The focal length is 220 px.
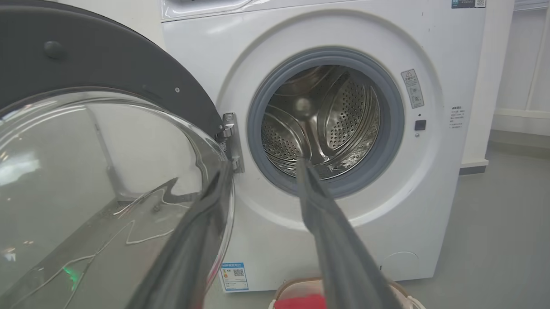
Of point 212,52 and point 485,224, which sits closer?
point 212,52

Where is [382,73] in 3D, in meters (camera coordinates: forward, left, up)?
(0.436, -0.213, 0.162)

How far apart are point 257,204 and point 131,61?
1.287 ft

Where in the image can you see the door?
(76, 184)

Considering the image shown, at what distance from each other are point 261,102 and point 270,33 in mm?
131

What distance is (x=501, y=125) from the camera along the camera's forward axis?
1.417 metres

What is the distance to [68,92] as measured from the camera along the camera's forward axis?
212mm

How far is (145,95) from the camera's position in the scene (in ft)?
0.936

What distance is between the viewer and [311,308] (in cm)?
47.6

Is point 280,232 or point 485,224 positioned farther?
point 485,224

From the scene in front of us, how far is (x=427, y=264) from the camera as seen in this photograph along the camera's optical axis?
60.3cm

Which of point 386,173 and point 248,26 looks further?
point 386,173

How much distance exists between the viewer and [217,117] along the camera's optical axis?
411mm

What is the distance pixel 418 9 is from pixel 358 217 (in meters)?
0.457

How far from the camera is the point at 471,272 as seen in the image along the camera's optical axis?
0.643 metres

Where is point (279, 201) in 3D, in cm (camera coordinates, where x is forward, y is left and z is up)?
(54.8, -1.0, -11.5)

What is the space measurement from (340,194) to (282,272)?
0.275 metres

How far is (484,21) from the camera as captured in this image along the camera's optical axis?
381 millimetres
